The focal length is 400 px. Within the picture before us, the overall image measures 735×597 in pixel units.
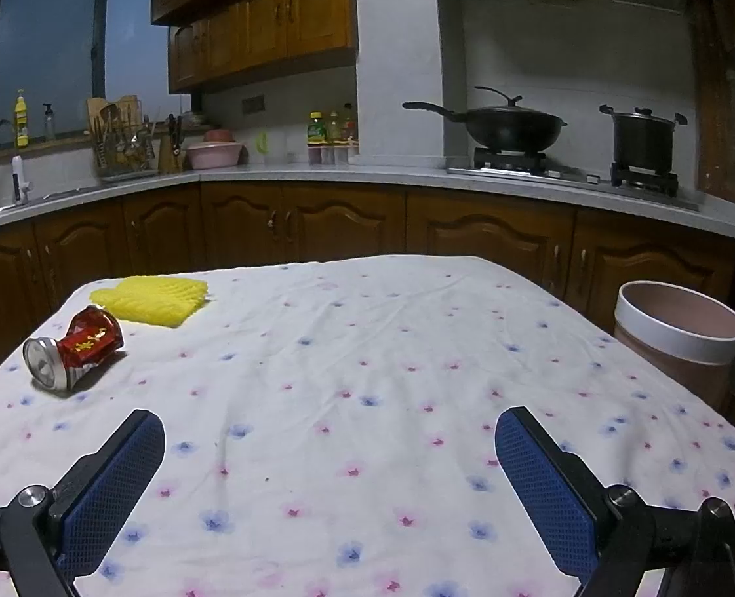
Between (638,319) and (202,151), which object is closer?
(638,319)

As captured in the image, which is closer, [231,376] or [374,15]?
[231,376]

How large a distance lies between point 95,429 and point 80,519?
243 millimetres

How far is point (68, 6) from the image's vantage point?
1.231m

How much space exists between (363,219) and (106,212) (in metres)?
0.898

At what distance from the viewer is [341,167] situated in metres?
1.303

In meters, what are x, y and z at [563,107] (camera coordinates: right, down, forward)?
(0.729, -0.685, 1.235)

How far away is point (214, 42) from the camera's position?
157.9 centimetres

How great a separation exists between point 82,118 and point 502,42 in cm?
191.0

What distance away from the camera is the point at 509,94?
132.2cm

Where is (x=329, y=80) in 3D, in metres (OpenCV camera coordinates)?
(-0.154, -0.997, 1.660)

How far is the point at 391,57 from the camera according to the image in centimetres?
125.5

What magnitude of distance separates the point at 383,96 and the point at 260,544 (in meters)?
1.431

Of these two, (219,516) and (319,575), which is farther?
(219,516)

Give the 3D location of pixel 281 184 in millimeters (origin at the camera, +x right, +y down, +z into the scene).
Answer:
(-282, -381, 1296)

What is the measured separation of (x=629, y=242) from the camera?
0.815m

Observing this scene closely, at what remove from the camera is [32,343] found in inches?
10.42

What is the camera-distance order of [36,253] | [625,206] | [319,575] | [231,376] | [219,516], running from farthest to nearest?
1. [36,253]
2. [625,206]
3. [231,376]
4. [219,516]
5. [319,575]

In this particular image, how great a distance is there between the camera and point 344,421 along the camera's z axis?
27.7 centimetres

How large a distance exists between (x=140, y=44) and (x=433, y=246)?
6.375 feet

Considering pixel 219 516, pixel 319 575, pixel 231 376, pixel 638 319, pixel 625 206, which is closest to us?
pixel 319 575

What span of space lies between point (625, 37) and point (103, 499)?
5.498 ft

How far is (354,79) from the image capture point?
5.222ft
